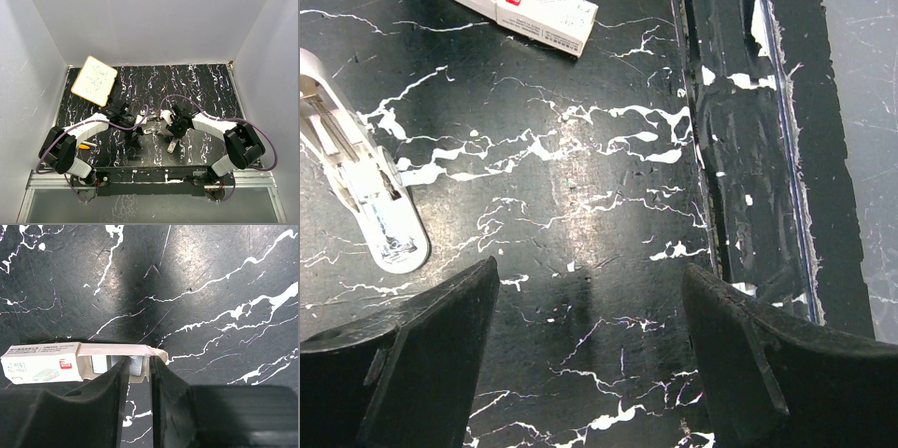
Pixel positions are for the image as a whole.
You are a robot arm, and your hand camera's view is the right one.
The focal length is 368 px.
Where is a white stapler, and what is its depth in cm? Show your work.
Position in the image: (356, 177)
Edges: (327, 177), (380, 146)
Span in the image = √((380 - 327)² + (177 - 146)²) = 61 px
Physical span ≈ 2.8 cm
Depth = focal length · physical span / span in the image = 368 · 2.8 / 61 = 16.9 cm
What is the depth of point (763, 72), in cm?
27.5
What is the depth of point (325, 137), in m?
0.165
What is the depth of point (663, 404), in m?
0.232
